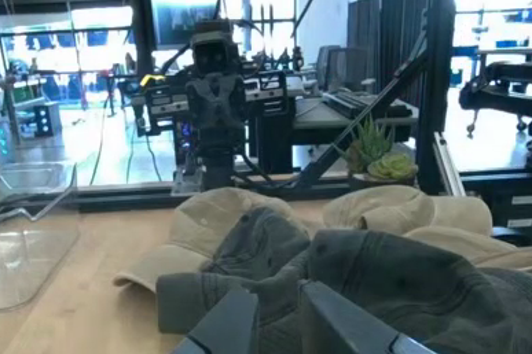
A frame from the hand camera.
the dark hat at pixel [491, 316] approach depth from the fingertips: 6.1 in.
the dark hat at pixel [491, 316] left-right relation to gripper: Right.
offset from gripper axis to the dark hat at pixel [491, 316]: 6.3 in to the right; 4.2 in down.
